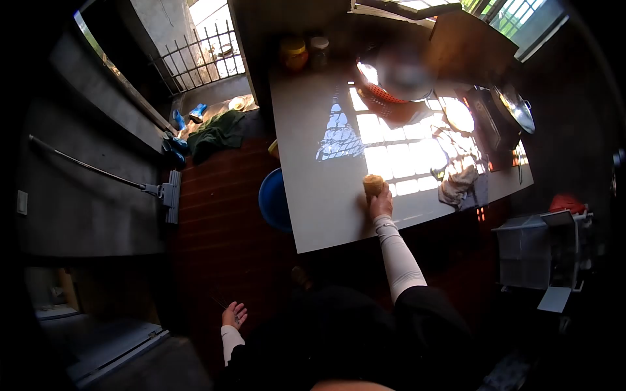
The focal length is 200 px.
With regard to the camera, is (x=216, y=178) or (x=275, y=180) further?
(x=216, y=178)

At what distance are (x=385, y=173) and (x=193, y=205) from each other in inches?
50.89

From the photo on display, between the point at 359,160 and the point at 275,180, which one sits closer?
the point at 359,160

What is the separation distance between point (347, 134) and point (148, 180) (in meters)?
1.488

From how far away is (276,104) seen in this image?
694 millimetres

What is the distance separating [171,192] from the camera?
115.6cm

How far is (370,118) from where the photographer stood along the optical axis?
735mm

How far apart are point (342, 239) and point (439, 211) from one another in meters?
0.420

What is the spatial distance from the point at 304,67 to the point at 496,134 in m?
0.976

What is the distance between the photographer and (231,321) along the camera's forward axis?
480 mm

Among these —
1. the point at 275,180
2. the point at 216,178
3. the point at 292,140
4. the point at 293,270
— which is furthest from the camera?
the point at 216,178

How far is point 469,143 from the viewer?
71.0 centimetres

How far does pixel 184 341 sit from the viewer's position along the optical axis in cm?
99.4

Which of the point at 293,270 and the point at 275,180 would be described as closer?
the point at 275,180

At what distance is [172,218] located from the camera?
1.135m

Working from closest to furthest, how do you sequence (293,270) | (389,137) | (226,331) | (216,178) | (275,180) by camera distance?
(226,331) < (389,137) < (275,180) < (293,270) < (216,178)

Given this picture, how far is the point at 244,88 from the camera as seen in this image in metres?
1.940

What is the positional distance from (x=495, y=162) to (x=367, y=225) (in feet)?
2.595

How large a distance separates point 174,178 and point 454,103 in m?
1.856

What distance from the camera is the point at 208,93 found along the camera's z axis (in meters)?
1.859

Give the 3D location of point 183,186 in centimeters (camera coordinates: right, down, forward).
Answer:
(-105.1, -9.8, 125.7)

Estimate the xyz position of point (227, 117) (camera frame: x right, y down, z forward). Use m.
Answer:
(-0.758, -0.658, 1.373)

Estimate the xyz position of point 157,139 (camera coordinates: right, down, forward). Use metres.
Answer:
(-1.262, -0.462, 1.090)
